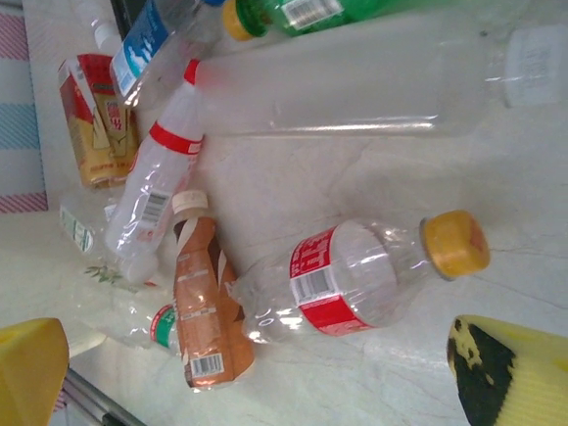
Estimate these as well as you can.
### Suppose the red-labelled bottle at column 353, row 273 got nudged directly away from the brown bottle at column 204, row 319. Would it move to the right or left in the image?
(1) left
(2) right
2

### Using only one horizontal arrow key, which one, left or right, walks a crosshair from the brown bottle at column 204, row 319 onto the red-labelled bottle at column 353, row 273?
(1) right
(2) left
1

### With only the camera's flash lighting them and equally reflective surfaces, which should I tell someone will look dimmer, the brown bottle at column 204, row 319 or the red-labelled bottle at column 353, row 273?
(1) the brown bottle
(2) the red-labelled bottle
1

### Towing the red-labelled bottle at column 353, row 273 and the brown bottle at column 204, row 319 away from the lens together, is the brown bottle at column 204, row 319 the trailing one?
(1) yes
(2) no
2

